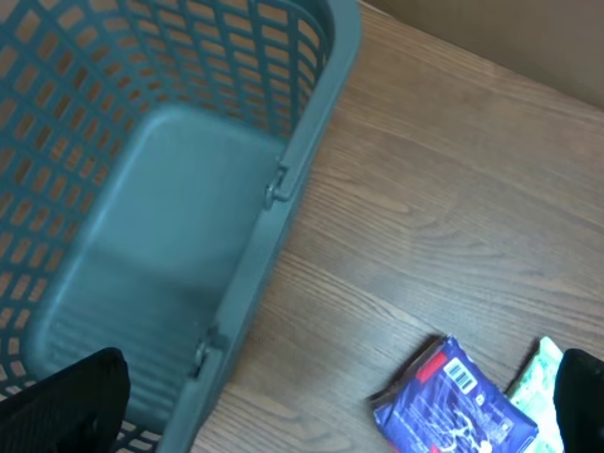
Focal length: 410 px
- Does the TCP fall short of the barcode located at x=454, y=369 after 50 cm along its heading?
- No
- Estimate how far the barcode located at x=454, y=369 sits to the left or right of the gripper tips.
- 12.5 cm to the right
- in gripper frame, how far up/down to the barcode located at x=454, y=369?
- 24.6 cm down
